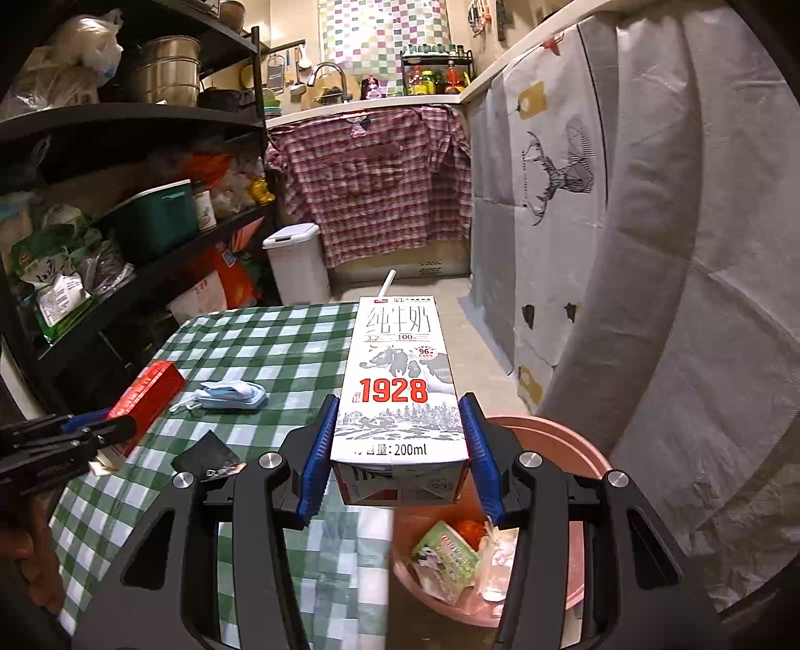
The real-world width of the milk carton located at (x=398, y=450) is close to 42 millimeters.
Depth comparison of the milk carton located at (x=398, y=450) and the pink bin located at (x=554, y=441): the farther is the pink bin.
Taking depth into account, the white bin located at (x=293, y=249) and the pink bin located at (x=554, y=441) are 1015 millimeters apart.
